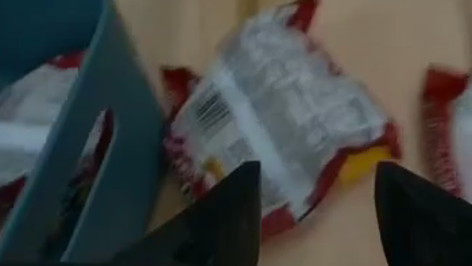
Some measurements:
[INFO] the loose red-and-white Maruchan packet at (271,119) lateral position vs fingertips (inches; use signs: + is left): 0.7
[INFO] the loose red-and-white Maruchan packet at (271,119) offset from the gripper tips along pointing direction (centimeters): 9.4
